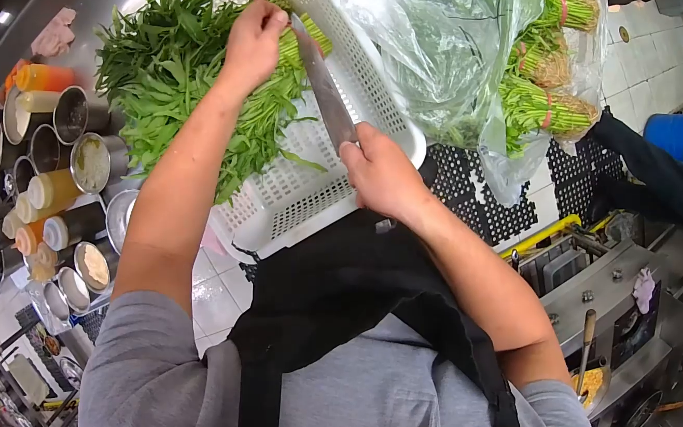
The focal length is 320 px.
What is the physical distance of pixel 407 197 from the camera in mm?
348

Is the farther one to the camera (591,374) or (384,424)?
(591,374)

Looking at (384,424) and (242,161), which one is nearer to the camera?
(384,424)

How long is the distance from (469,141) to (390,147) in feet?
0.49

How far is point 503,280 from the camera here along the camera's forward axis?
337 millimetres

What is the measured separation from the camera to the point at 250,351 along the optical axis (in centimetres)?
21.7

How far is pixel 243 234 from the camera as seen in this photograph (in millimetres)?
499

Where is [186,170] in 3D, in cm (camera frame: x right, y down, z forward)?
(-18.5, -5.2, 34.8)

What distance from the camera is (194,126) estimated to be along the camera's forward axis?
1.173 ft

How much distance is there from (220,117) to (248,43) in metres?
0.10

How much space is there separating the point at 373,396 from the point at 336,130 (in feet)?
1.10

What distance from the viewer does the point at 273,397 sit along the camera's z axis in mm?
177

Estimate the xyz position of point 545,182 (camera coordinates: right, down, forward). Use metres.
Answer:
(1.083, -0.167, 1.444)

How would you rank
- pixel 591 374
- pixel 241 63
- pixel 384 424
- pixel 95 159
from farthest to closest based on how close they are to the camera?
pixel 591 374 → pixel 95 159 → pixel 241 63 → pixel 384 424

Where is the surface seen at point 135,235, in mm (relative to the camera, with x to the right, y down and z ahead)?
(-233, 23, 307)

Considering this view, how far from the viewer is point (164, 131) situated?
371 millimetres

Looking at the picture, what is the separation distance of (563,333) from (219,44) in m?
1.14

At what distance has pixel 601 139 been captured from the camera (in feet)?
4.54

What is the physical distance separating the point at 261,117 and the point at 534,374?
0.51m

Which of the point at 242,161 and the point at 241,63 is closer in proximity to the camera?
the point at 241,63

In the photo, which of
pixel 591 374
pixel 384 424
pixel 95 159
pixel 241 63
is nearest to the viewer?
pixel 384 424

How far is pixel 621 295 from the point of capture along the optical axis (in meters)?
0.76

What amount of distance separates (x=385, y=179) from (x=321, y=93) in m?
0.17
